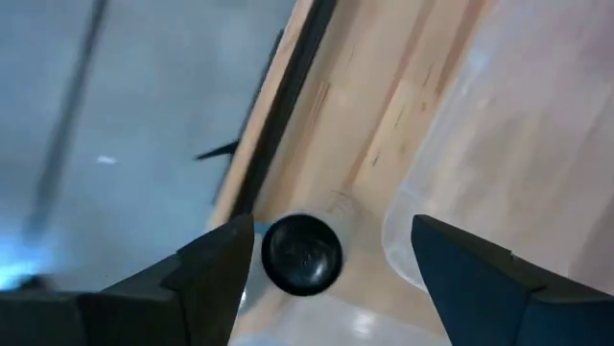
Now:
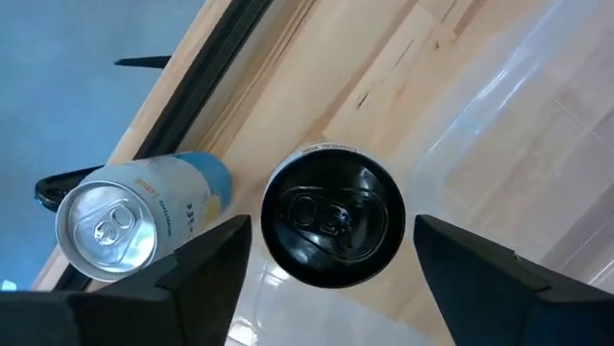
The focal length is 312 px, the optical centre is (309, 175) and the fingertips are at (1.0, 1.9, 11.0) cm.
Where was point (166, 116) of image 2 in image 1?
[241, 196]
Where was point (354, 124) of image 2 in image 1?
[373, 177]
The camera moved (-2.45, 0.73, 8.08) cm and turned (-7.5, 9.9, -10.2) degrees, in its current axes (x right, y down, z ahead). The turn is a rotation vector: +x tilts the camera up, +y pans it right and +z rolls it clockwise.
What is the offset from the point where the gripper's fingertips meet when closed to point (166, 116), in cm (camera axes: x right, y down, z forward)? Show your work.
Match in image 1: (241, 196)
Lens distortion: small
Corrected for the turn = (241, 196) rotated by (7.5, -9.9, 10.2) degrees = (183, 137)
Disparity in y = 137 - 116 = 21 px
Pixels from centre = 137 - 175 = -38 px
Depth = (focal length × move down - pixels from centre × move ahead) / disparity = (312 × 0.73 - (-38) × 8.08) / 21 = (227.76 - (-307.04)) / 21 = 534.8 / 21 = 25.5 cm
Right of the camera = (x - centre x) × depth / focal length = (166 - 309) × 25.5 / 312 = -11.7 cm
Down from the camera = (y - centre y) × depth / focal length = (116 - 175) × 25.5 / 312 = -4.8 cm
Offset = (right, down, depth) - fingertips = (-11.7, -4.8, 25.5) - (1.0, 1.9, 11.0) = (-12.7, -6.7, 14.5) cm
Between the fingers? no
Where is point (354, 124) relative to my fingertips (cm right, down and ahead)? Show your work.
Match in image 1: (373, 177)
Lens distortion: small
Corrected for the turn = (373, 177) rotated by (7.5, -9.9, 10.2) degrees = (321, 143)
Disparity in x = 321 - 354 = -33 px
Pixels from centre = 321 - 309 = 12 px
Depth = (focal length × move right - pixels from centre × move ahead) / disparity = (312 × (-2.45) - 12 × 8.08) / (-33) = (-764.4 - 96.96) / (-33) = -861.36 / (-33) = 26.1 cm
Right of the camera = (x - centre x) × depth / focal length = (354 - 309) × 26.1 / 312 = 3.8 cm
Down from the camera = (y - centre y) × depth / focal length = (124 - 175) × 26.1 / 312 = -4.3 cm
Offset = (right, down, depth) - fingertips = (3.8, -4.3, 26.1) - (1.0, 1.9, 11.0) = (2.8, -6.2, 15.1) cm
Between the fingers? no
